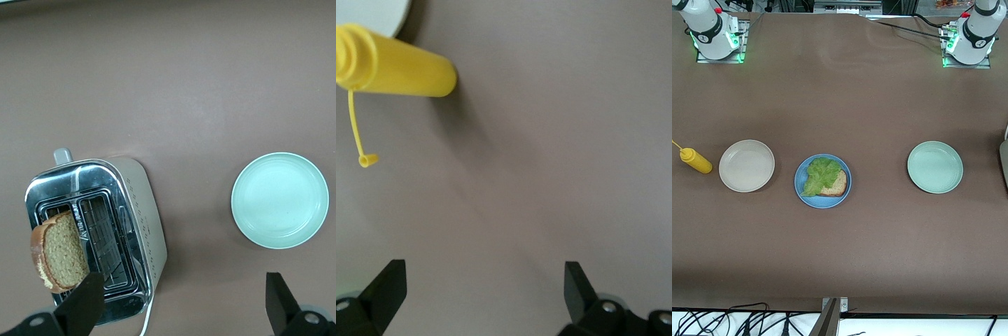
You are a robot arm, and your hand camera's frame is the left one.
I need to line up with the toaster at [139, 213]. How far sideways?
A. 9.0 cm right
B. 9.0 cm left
B.

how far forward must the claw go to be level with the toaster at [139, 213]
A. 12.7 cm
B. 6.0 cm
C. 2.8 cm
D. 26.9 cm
D.

